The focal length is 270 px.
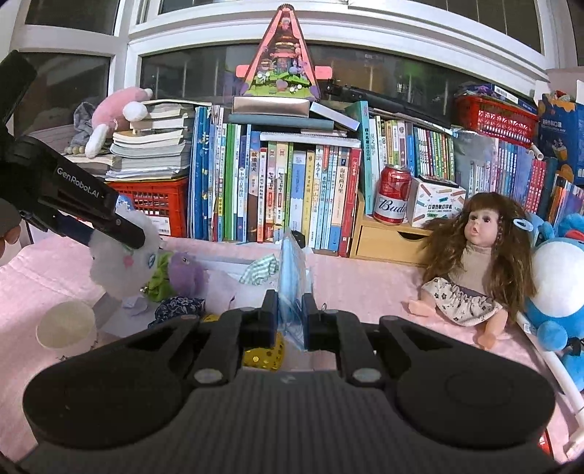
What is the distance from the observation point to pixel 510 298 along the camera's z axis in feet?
1.020

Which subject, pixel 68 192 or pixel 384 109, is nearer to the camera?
pixel 68 192

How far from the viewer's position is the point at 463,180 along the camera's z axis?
500 millimetres

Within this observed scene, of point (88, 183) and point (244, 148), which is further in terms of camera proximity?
point (244, 148)

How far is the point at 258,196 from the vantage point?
1.900ft

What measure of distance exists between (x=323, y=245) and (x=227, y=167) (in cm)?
27.0

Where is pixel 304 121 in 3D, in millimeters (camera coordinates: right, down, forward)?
(31, -222, 508)

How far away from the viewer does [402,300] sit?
1.415 ft

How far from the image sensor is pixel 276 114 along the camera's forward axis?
51.9 cm

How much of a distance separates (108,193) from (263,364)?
0.217 m

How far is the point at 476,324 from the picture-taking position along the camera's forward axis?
35.7cm

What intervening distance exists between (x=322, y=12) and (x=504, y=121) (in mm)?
518

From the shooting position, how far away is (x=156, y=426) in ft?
0.120

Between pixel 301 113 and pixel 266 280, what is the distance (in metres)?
0.350

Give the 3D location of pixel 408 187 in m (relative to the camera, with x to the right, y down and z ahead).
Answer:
(0.233, -0.090, 0.490)

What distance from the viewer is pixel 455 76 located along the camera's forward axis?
1.883 feet

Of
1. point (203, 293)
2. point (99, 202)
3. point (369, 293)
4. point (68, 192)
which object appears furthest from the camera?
point (369, 293)

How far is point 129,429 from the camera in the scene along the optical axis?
3.4cm

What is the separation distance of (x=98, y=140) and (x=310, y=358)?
601 millimetres

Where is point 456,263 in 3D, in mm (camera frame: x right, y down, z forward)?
(285, 51, 400)

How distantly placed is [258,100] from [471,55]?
596 mm

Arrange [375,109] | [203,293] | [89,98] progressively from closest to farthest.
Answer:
1. [203,293]
2. [375,109]
3. [89,98]

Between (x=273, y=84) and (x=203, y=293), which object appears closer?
(x=203, y=293)
